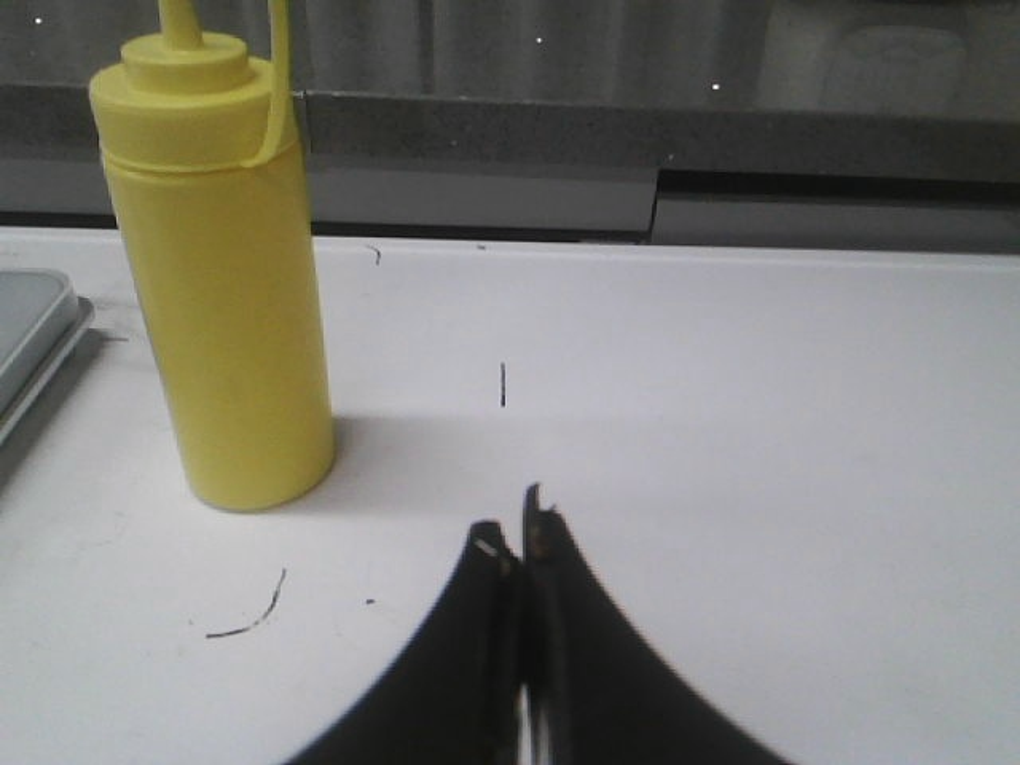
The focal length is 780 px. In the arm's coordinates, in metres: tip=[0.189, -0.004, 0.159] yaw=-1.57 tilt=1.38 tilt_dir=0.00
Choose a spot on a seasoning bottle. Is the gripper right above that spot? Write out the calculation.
Seasoning bottle: at (223, 305)
Going straight down, the gripper lands: below the image
Error right in the image: about -0.099 m
Error up in the image: about 0.153 m
Image right, in the arm's axes = (cos(yaw), sin(yaw)) = (cos(-1.57), sin(-1.57)) = (0.001, -1.000)
Image up, in the arm's axes = (-sin(yaw), cos(yaw)) = (1.000, 0.001)
Move = error right * image right + error up * image up = -0.099 * (0.001, -1.000) + 0.153 * (1.000, 0.001) = (0.153, 0.099) m
Goal = tip + move = (0.189, -0.004) + (0.153, 0.099) = (0.342, 0.095) m
Length of the move = sqrt(0.153^2 + 0.099^2) = 0.182 m
Lined up (within 0.02 m)? 0.182 >= 0.02, so no
